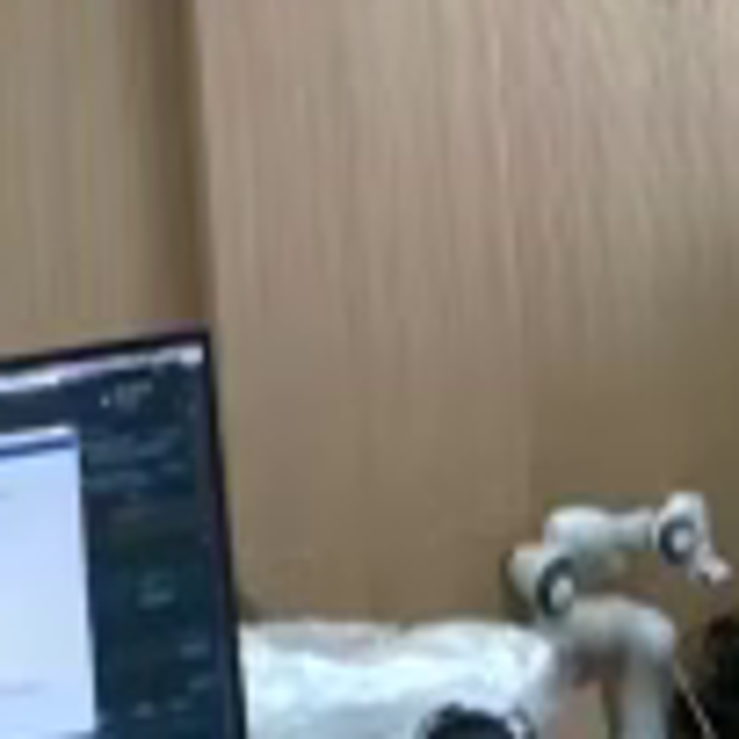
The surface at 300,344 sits 8.7 ft from the camera.
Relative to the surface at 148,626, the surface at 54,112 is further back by 5.3 ft.
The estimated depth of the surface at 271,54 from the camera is 8.6 ft.
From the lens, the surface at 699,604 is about 10.4 ft away.
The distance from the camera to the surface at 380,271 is 9.0 ft.
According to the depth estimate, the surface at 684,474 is 10.4 ft from the camera.
